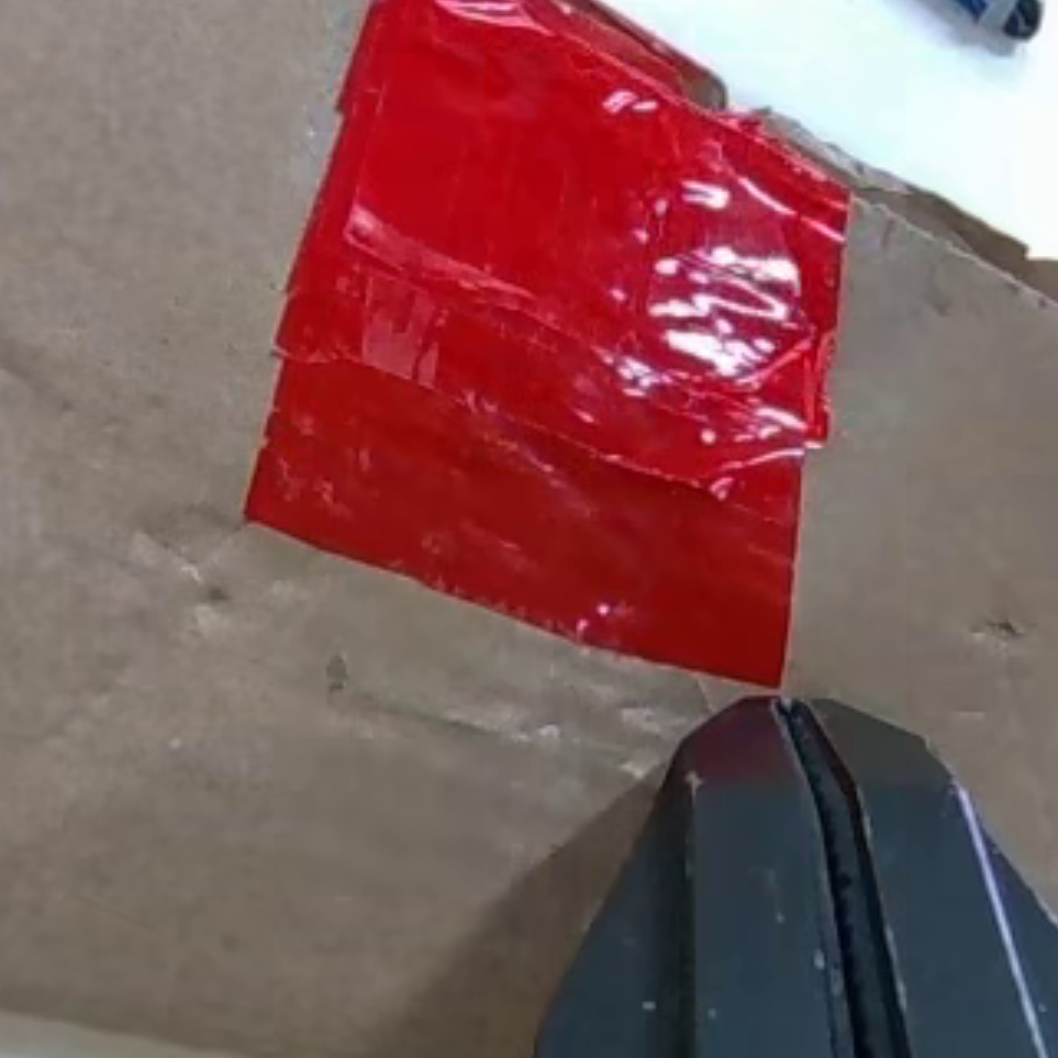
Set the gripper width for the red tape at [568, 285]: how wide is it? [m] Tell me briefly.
The red tape at [568, 285] measures 0.05 meters across.
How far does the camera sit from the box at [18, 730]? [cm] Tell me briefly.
In this image, the depth of the box at [18, 730] is roughly 8 centimeters.
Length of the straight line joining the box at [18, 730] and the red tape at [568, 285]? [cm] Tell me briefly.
From the box at [18, 730] to the red tape at [568, 285] it is 6 centimeters.
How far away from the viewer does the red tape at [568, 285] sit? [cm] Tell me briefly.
The red tape at [568, 285] lies at roughly 11 centimeters from the camera.
